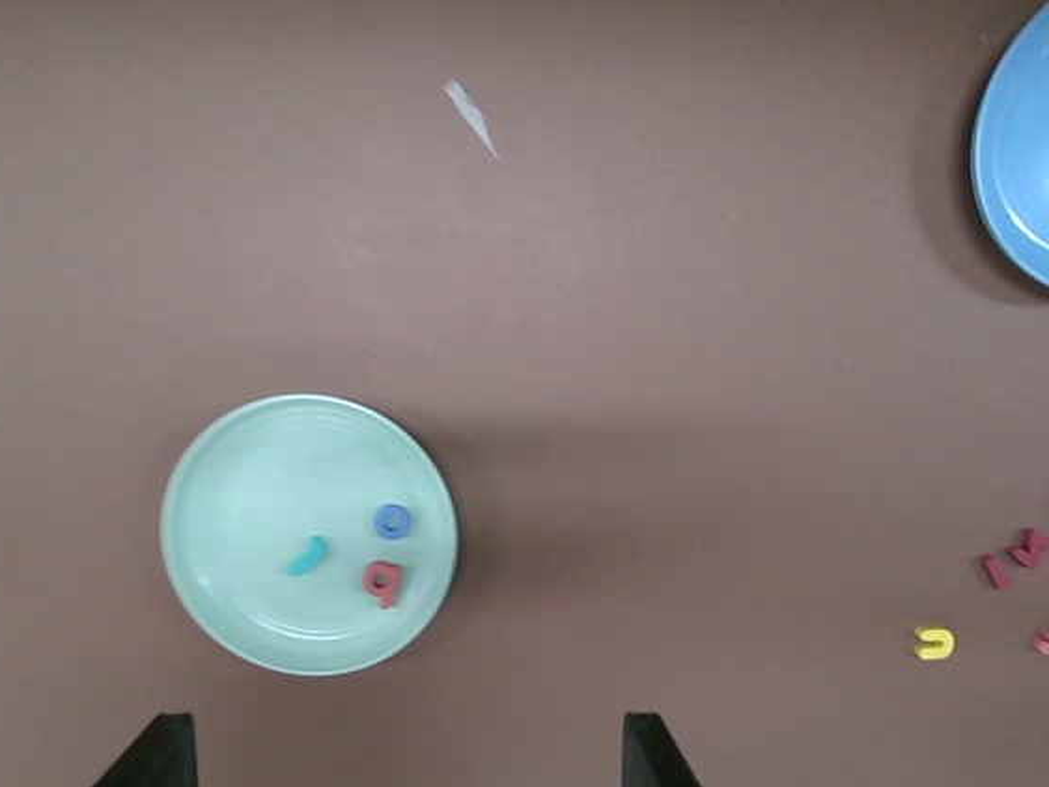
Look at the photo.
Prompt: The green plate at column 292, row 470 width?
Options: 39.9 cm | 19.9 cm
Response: 19.9 cm

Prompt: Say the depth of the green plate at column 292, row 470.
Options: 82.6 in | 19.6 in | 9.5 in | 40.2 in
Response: 19.6 in

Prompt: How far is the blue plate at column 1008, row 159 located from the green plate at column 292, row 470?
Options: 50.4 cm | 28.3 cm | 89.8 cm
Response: 50.4 cm

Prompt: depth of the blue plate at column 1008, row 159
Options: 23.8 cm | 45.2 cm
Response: 45.2 cm

